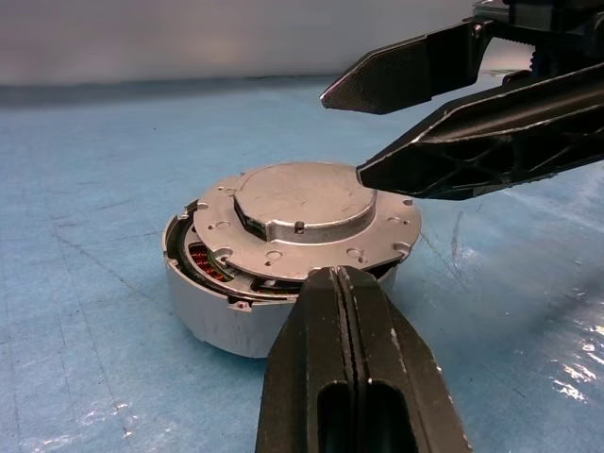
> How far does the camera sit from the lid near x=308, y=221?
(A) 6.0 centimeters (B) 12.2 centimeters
B
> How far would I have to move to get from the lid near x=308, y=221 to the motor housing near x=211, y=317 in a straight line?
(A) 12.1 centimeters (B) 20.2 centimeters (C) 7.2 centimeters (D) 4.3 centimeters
D
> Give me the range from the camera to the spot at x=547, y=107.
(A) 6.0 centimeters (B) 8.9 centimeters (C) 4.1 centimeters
B
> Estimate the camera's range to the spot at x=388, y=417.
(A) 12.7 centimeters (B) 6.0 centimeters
B
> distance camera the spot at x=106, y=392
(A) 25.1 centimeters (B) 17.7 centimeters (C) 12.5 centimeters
C
